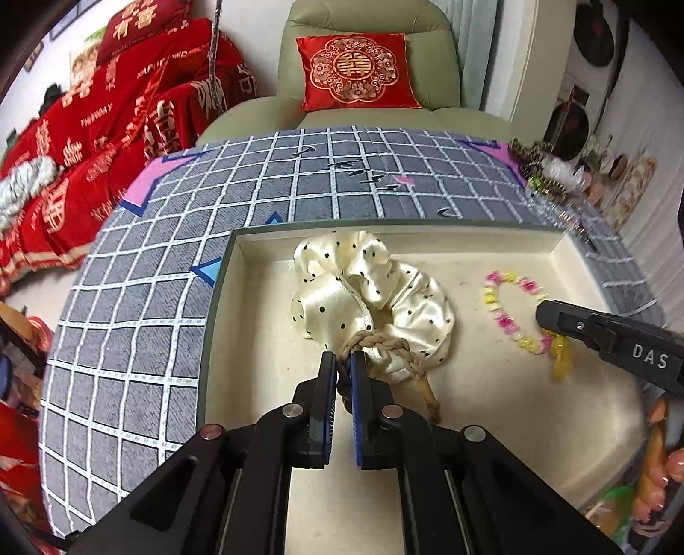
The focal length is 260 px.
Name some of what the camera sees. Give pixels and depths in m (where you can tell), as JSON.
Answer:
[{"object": "brown braided bracelet", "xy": [385, 346]}, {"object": "red cushion", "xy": [355, 73], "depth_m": 0.672}, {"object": "pink-and-yellow bead bracelet", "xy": [513, 308]}, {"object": "yellow bracelet", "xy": [560, 359]}, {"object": "cream polka-dot scrunchie", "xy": [372, 295], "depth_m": 0.135}, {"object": "cream tray", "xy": [265, 308], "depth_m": 0.166}]

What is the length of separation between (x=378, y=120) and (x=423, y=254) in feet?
2.195

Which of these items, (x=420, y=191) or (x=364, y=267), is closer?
(x=364, y=267)

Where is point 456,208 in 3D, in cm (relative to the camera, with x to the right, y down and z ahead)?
(11.1, -8.3, 23.8)

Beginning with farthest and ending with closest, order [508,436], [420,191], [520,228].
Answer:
1. [420,191]
2. [520,228]
3. [508,436]

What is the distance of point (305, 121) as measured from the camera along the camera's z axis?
67.9cm

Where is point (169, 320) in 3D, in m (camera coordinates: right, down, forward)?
(-0.127, 0.021, 0.161)

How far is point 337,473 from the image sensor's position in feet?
0.365

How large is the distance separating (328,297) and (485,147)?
415 mm

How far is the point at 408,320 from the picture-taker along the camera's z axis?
0.463 ft

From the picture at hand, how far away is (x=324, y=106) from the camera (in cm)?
73.4

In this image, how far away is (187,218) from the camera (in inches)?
8.93

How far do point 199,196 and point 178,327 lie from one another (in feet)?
0.545

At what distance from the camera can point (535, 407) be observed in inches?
4.95

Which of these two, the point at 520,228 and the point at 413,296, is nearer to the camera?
the point at 413,296

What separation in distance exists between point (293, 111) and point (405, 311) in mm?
816

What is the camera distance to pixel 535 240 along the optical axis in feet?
0.628

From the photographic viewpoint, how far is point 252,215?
225 millimetres
